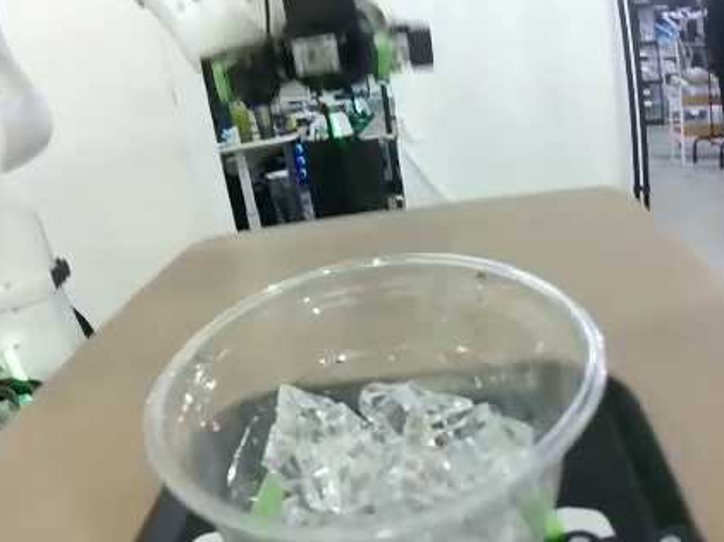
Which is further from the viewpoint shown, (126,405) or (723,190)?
(723,190)

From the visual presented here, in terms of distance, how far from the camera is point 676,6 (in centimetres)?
462.2

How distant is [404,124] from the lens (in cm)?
228.2

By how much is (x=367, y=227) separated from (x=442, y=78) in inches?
63.88

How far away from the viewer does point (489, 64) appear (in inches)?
85.01

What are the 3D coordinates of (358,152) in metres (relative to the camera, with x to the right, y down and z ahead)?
(-0.013, -0.489, 2.513)

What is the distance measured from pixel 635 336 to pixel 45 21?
1.765 metres

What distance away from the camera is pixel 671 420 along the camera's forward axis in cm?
31.7

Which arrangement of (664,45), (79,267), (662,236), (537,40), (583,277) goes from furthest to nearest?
(664,45) > (537,40) > (79,267) > (662,236) > (583,277)

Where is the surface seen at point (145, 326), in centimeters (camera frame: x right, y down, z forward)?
(-21.1, 5.3, 57.5)

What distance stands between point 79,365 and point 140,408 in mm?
123

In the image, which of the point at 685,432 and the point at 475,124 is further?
the point at 475,124

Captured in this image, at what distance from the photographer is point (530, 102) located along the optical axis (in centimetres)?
217.0

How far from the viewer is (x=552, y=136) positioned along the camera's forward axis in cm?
219.2

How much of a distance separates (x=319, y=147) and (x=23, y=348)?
2.013 metres

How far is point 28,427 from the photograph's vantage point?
1.390 ft

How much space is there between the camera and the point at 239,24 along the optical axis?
49.7 centimetres

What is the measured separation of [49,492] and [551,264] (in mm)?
459

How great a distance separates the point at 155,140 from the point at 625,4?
169.9 centimetres

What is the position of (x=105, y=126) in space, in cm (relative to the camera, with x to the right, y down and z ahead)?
(-73.5, -41.9, 164.1)

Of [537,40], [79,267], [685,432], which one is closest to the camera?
[685,432]

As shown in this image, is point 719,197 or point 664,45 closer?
point 719,197

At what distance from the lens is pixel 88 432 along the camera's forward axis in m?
0.407
